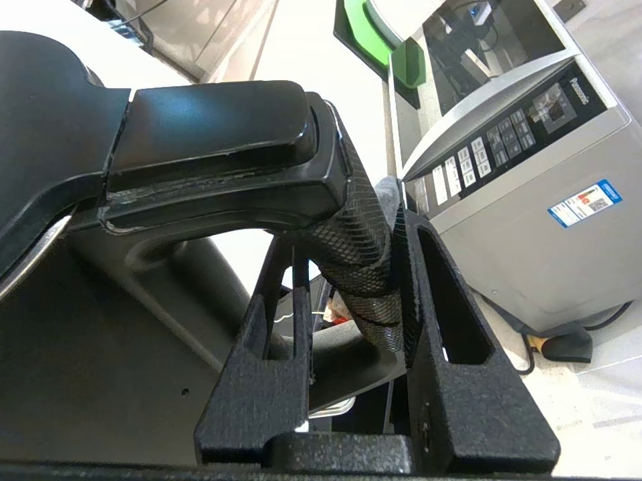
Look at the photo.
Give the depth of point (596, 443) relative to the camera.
approx. 61.0 centimetres
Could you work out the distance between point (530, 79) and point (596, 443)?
approx. 51.6 centimetres
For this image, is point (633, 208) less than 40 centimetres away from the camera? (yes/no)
no
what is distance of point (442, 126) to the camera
approx. 55.3 centimetres
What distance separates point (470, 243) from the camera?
approx. 54.4 centimetres
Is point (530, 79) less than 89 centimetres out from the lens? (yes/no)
yes
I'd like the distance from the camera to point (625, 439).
approx. 58.0 centimetres
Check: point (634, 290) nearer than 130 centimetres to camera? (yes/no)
yes
